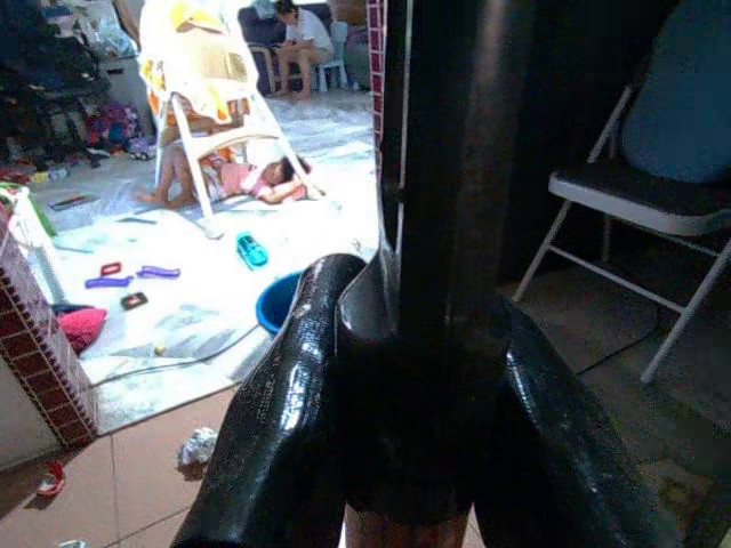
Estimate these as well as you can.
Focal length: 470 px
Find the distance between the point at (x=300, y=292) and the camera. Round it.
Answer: It's roughly 8 cm from the lens.
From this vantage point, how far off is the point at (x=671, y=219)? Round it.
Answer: Looks like 89 cm.
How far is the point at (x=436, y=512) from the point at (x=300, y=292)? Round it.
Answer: 4 cm
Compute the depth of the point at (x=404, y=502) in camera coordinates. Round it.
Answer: That's 7 cm.
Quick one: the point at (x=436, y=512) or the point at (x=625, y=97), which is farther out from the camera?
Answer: The point at (x=625, y=97) is deeper.
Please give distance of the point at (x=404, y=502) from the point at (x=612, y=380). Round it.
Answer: roughly 116 cm
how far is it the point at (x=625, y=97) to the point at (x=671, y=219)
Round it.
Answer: Straight line: 45 cm.
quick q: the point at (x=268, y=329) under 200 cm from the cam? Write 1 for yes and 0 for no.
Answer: 1
